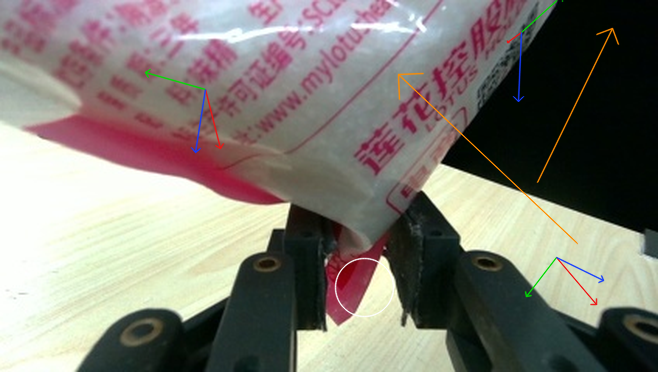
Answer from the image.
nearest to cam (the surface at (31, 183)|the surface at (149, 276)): the surface at (149, 276)
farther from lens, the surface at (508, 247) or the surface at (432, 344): the surface at (508, 247)
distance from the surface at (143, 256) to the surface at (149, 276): 1.8 centimetres
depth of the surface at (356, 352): 15.0 centimetres
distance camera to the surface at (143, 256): 18.8 centimetres
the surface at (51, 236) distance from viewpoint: 19.5 centimetres
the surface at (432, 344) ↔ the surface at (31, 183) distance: 28.7 centimetres
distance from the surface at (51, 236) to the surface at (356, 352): 18.5 centimetres
